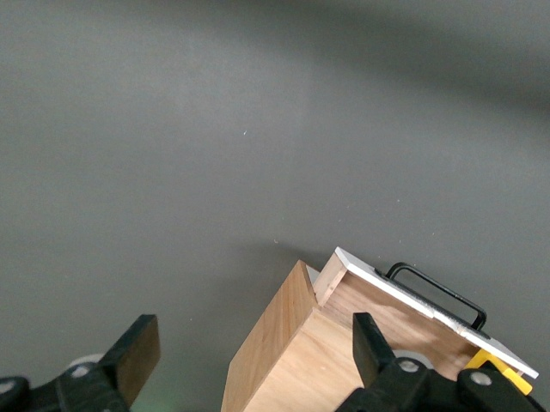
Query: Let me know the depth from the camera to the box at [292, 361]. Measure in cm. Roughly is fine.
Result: Depth: 44 cm.
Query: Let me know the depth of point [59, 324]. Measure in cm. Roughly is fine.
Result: Depth: 64 cm.
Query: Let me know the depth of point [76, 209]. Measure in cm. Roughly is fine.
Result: Depth: 61 cm.
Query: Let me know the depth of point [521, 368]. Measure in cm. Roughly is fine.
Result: Depth: 46 cm.
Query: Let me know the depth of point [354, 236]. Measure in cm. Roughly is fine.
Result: Depth: 63 cm.
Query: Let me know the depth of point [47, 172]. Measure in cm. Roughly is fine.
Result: Depth: 59 cm.
